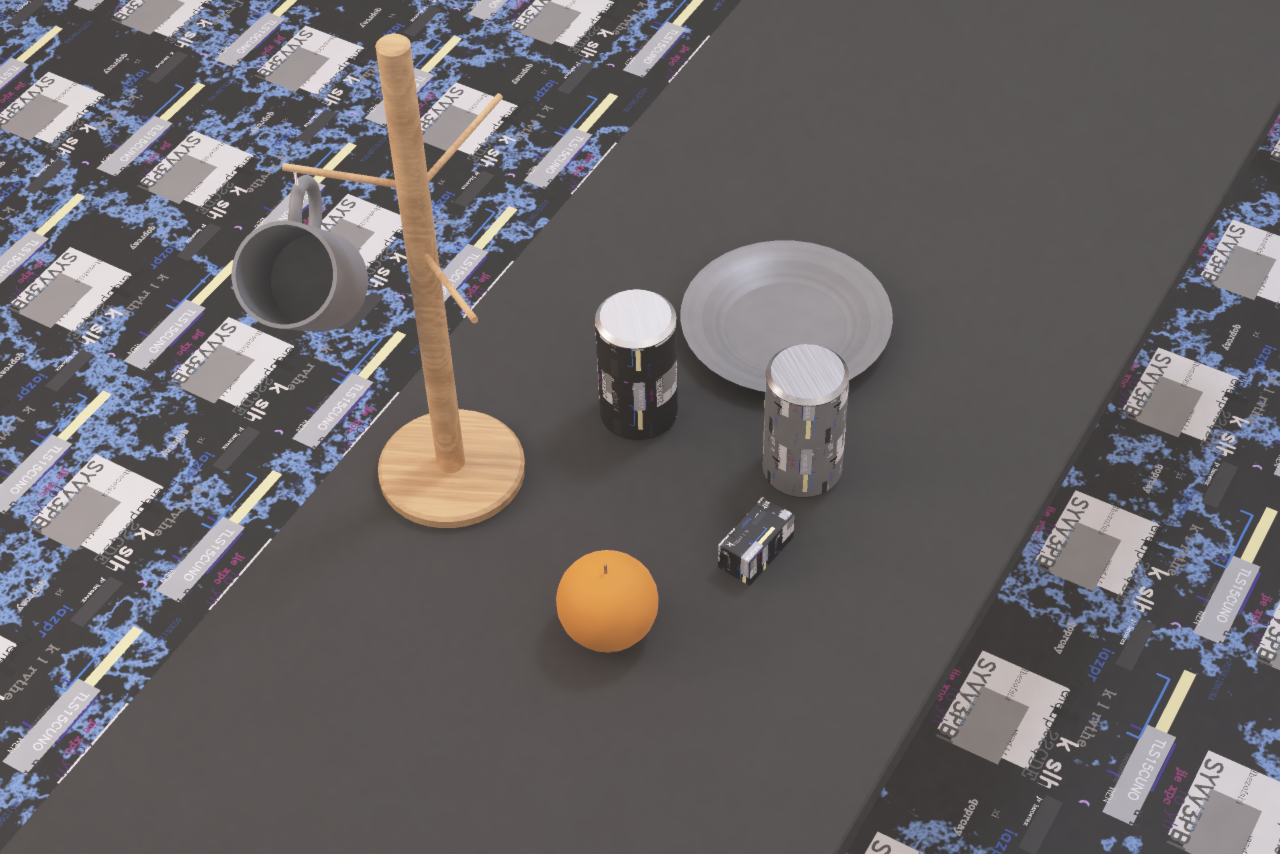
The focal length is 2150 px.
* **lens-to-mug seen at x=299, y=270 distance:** 1.63 m
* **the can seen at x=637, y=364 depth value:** 1.73 m
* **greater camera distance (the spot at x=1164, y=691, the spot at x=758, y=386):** the spot at x=1164, y=691
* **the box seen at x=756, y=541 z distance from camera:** 1.70 m
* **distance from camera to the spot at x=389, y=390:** 2.75 m
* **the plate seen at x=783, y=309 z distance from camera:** 1.90 m
